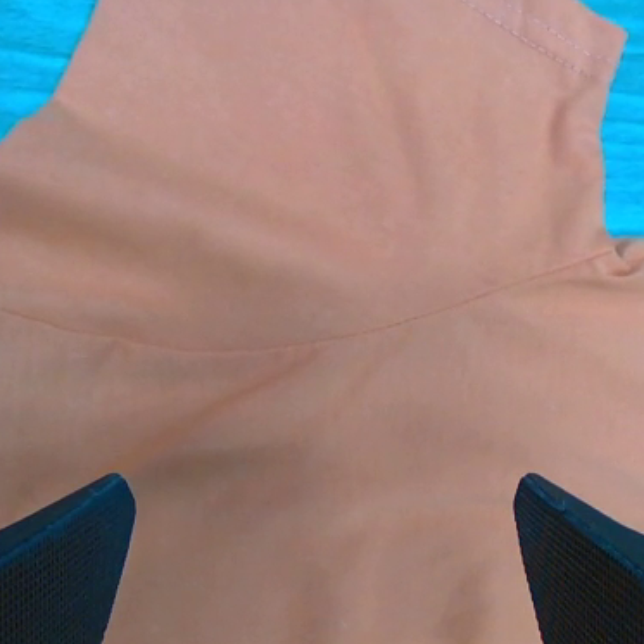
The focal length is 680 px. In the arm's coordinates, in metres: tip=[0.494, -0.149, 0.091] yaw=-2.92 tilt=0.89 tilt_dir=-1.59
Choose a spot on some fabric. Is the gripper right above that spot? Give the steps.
Fabric: pixel (292, 275)
Where the gripper would land: (267, 459)
Gap right in the image ~ 0.008 m
Gap up in the image ~ 0.058 m
Image right, in the arm's axes = (cos(yaw), sin(yaw)) = (cos(-2.92), sin(-2.92)) = (-0.976, -0.220)
Image up, in the arm's axes = (-sin(yaw), cos(yaw)) = (0.220, -0.976)
Move = gap right * image right + gap up * image up = 0.008 * (-0.976, -0.220) + 0.058 * (0.220, -0.976) = (0.005, -0.058) m
Target = tip + move = (0.494, -0.149) + (0.005, -0.058) = (0.499, -0.207) m
Distance to move = sqrt(0.005**2 + (-0.058)**2) = 0.058 m
Lined up (within 0.02 m)? 0.058 >= 0.02, so no
